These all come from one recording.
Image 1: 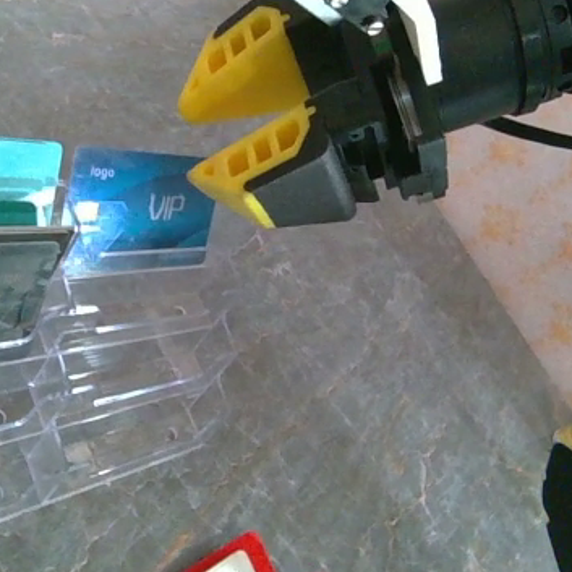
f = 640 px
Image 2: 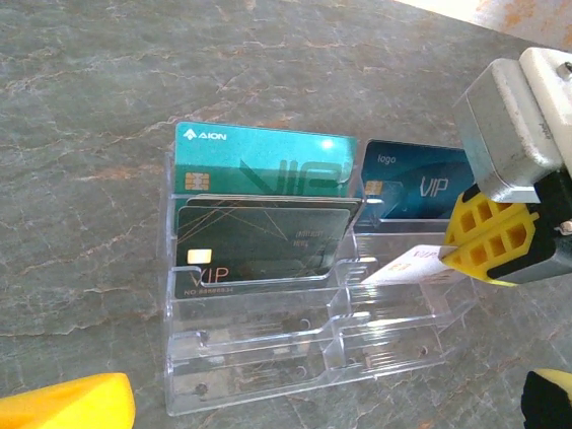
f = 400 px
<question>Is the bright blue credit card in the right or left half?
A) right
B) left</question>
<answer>A) right</answer>
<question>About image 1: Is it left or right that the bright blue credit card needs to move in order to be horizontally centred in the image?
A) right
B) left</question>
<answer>A) right</answer>
